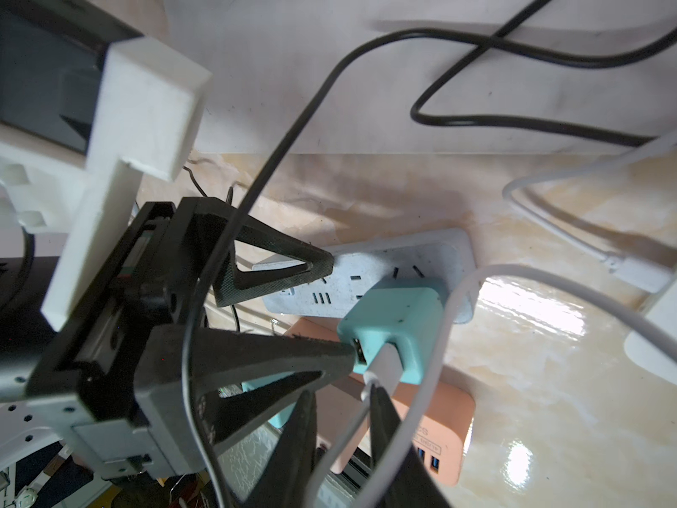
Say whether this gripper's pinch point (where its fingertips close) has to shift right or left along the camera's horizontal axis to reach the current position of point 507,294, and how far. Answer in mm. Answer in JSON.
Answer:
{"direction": "right", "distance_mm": 92}

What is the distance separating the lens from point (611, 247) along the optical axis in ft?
0.405

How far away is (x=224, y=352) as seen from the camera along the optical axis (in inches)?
3.94

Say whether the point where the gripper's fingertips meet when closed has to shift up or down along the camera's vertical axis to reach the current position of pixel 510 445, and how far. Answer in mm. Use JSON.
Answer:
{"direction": "down", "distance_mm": 68}

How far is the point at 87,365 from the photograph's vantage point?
0.090 meters

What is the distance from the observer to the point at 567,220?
129 mm

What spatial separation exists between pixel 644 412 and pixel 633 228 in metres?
0.087

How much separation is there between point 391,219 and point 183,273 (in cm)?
12.0

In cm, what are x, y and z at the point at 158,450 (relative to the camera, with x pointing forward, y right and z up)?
(10.2, -6.3, -6.4)

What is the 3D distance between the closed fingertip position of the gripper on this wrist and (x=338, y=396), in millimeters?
108

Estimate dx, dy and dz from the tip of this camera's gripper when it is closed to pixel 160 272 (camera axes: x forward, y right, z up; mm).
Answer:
(18, -73, 41)

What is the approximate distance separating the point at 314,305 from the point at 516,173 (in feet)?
0.485

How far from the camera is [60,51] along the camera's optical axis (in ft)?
0.212

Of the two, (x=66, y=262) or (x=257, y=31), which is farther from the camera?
(x=257, y=31)

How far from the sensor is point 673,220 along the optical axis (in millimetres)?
110

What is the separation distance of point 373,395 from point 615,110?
127 millimetres

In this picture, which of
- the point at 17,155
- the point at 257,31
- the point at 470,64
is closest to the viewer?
the point at 17,155

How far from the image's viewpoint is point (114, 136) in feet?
0.245

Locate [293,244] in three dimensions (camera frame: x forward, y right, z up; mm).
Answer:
(168, -27, 6)

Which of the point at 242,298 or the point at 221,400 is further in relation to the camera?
the point at 242,298

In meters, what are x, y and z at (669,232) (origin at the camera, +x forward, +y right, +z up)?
(0.111, 0.132, 0.008)

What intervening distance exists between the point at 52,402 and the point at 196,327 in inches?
1.60

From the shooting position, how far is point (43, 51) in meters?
0.064

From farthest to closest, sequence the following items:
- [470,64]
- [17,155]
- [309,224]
1. [309,224]
2. [470,64]
3. [17,155]

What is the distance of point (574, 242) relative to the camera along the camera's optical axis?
0.125 m

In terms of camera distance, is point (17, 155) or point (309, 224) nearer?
point (17, 155)

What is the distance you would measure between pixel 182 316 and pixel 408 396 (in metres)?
0.147
